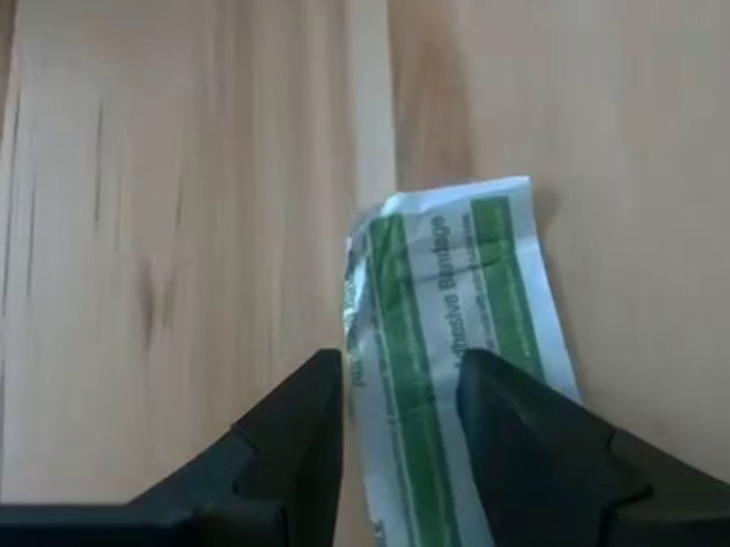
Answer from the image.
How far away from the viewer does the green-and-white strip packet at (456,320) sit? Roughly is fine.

About 94 millimeters from the camera.

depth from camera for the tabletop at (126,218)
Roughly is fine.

It's roughly 106 millimeters from the lens.

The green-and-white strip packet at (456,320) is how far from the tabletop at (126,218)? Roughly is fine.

About 59 millimeters apart.

